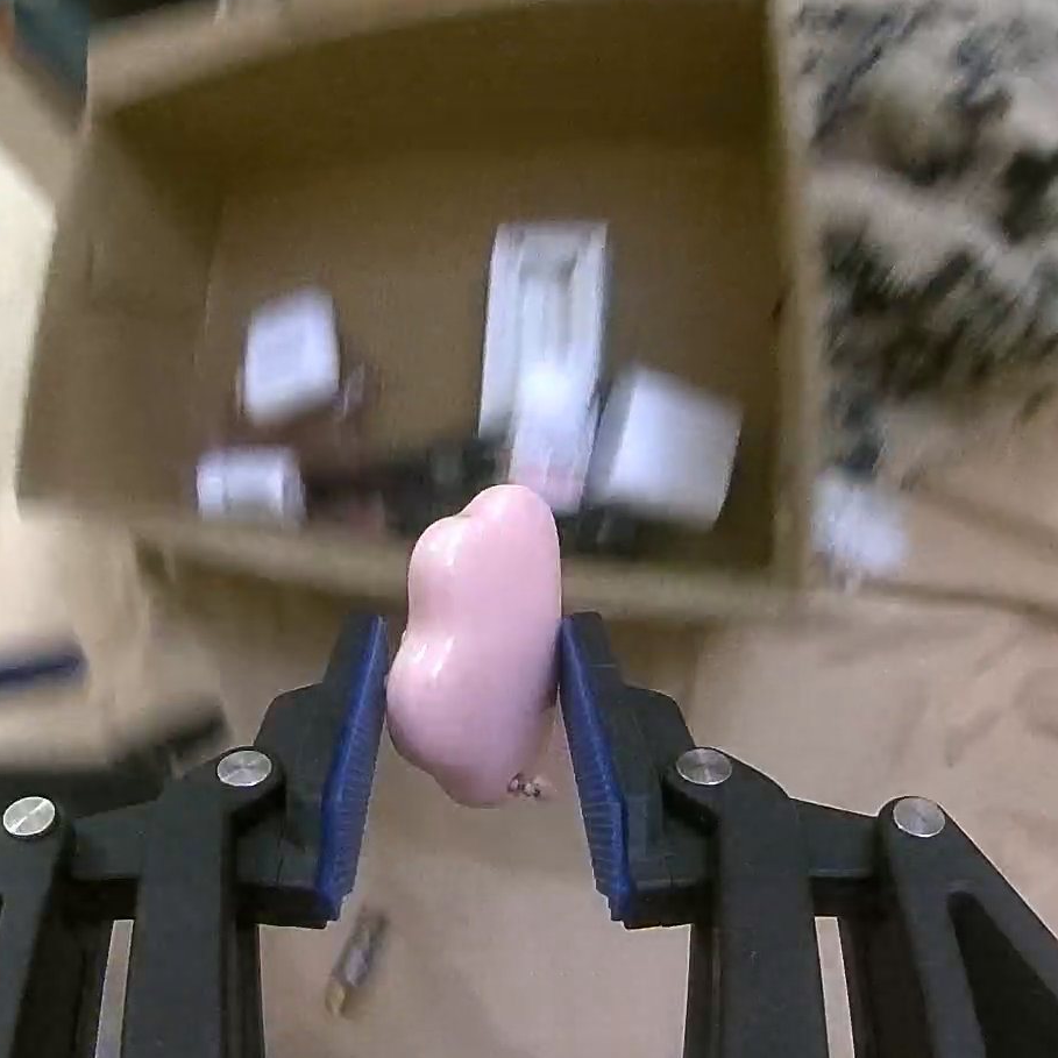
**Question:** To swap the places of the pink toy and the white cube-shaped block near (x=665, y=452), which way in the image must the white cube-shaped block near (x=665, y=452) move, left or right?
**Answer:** Left.

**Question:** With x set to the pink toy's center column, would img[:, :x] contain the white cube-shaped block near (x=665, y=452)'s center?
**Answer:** No.

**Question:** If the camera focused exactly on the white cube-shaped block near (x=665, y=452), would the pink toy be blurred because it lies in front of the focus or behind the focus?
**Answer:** In front of the focus.

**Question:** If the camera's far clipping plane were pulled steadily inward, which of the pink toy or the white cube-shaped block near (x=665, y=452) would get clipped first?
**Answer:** The white cube-shaped block.

